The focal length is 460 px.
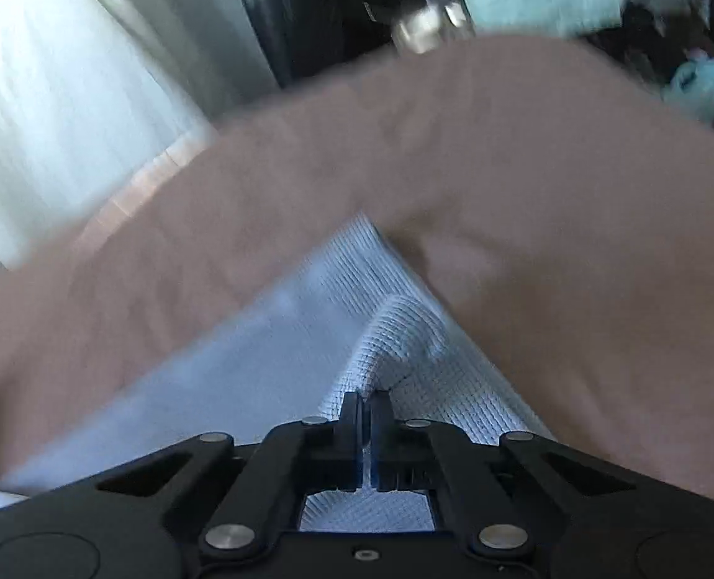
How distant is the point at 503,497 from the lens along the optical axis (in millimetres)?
67

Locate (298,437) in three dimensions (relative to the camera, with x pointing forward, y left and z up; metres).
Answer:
(0.094, 0.012, -0.031)

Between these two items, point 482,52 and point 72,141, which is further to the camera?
point 72,141

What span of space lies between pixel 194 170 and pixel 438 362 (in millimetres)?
377

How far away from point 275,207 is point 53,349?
0.805 ft

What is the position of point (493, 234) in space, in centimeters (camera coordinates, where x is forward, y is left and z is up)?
(25.8, -7.8, 3.2)

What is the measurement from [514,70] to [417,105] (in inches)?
3.88

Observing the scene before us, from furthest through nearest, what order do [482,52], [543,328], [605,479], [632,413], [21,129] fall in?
[21,129]
[482,52]
[543,328]
[632,413]
[605,479]

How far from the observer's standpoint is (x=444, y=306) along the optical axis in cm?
23.6

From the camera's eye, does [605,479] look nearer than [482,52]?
Yes

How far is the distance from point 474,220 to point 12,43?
0.87m

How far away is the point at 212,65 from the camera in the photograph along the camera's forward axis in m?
0.81

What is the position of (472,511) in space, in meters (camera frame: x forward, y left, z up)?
(0.062, -0.017, -0.033)

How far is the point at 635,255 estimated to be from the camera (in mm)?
213

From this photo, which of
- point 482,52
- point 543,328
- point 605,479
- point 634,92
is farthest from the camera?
point 482,52

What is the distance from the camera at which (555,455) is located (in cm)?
8.1

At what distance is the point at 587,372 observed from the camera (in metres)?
0.19

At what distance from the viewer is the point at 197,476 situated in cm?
7.4

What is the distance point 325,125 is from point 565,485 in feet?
1.31

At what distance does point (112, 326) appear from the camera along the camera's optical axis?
0.34 m

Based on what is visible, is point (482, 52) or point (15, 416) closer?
point (15, 416)

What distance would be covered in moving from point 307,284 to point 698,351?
0.21 meters

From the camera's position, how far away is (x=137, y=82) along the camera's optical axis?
680 mm
